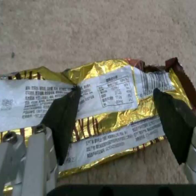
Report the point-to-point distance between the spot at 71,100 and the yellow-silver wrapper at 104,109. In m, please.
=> 0.042
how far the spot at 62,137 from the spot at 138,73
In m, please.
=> 0.105
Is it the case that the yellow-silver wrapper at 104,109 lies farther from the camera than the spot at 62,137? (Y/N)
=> Y
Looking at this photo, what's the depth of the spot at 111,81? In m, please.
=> 0.155
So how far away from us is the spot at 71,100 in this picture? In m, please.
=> 0.117
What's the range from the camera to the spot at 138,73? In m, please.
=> 0.158
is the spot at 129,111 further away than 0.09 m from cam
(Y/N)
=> Y
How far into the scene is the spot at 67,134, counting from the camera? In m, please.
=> 0.107
